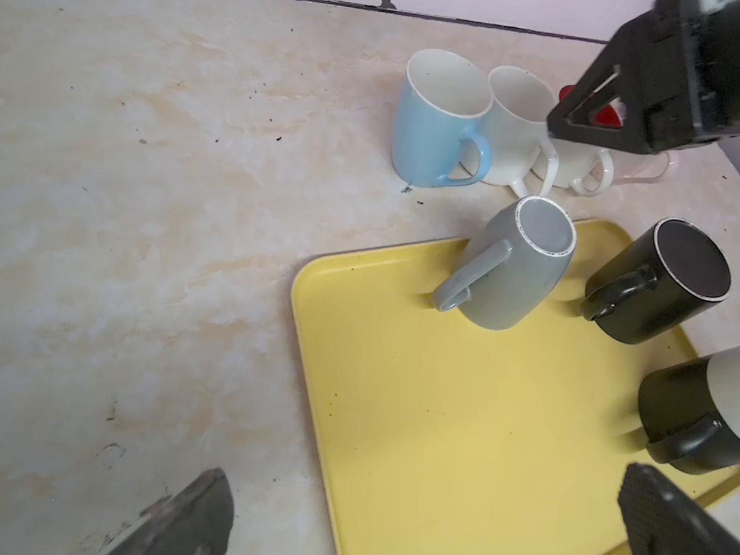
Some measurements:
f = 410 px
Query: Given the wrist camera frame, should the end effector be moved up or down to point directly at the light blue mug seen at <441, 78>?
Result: Up.
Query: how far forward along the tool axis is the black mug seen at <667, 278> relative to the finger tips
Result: 23.6 cm.
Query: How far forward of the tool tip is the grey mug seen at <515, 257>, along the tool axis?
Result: 21.2 cm.
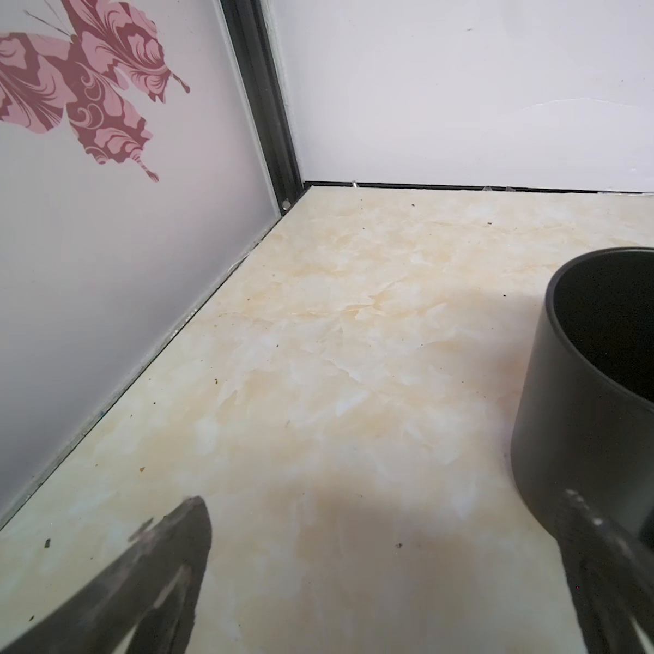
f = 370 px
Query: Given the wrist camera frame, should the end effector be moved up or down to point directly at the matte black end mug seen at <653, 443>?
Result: Up.
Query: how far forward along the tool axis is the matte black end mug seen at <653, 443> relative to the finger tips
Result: 1.4 cm.
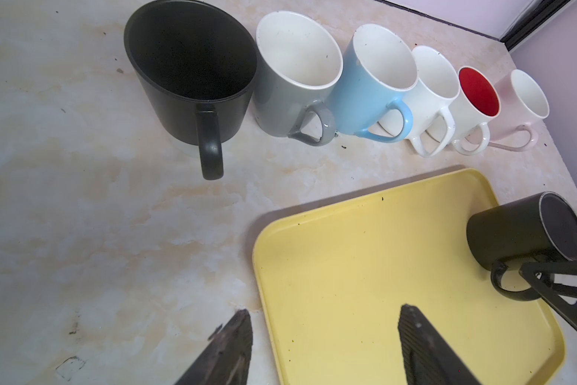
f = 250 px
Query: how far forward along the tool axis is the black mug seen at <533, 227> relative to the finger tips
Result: 16.8 cm.
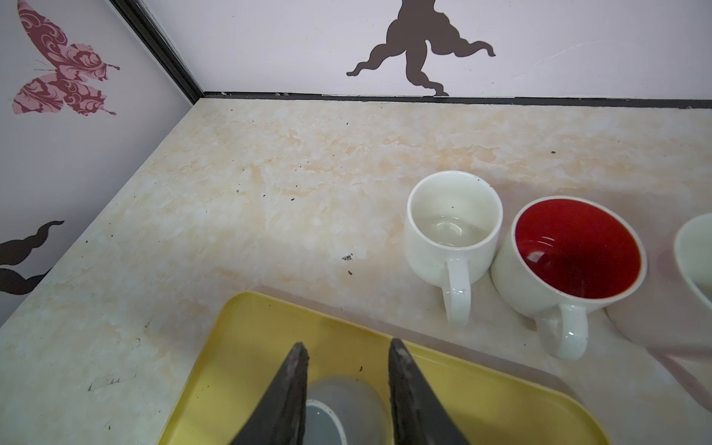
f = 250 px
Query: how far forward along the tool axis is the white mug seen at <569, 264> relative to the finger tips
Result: 14.4 cm.
